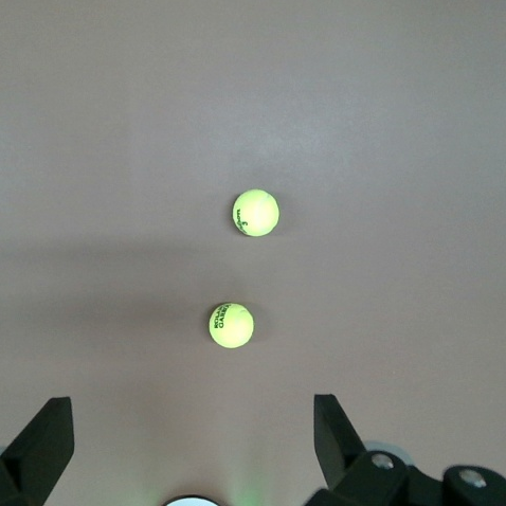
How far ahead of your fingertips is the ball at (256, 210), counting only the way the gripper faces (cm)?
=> About 42.1 centimeters
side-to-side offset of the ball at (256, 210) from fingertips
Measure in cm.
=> 6.5 centimeters to the right
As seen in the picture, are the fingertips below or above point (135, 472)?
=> Above
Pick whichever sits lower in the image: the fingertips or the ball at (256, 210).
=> The fingertips
